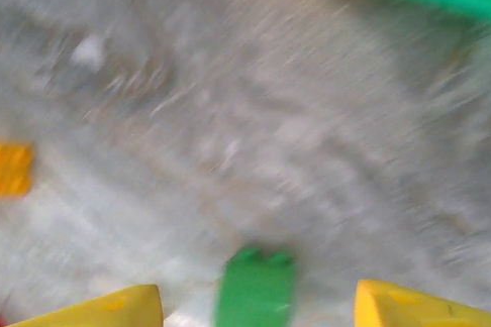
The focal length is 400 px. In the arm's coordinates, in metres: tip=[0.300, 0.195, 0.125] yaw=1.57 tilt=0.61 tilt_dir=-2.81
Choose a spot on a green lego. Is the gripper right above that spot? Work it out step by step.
Green lego: at (255, 296)
Where the gripper would land: (304, 250)
Error right in the picture ≈ -0.020 m
Error up in the picture ≈ -0.017 m
Picture right, in the arm's axes = (cos(yaw), sin(yaw)) = (cos(1.57), sin(1.57)) = (0.001, 1.000)
Picture up, in the arm's axes = (-sin(yaw), cos(yaw)) = (-1.000, 0.001)
Move = error right · picture right + error up · picture up = -0.020 · (0.001, 1.000) + (-0.017) · (-1.000, 0.001) = (0.017, -0.020) m
Target = tip + move = (0.300, 0.195) + (0.017, -0.020) = (0.317, 0.175) m
Distance to move = √(0.017² + (-0.020)²) = 0.026 m
Lined up (within 0.02 m)? 0.026 ≥ 0.02, so no
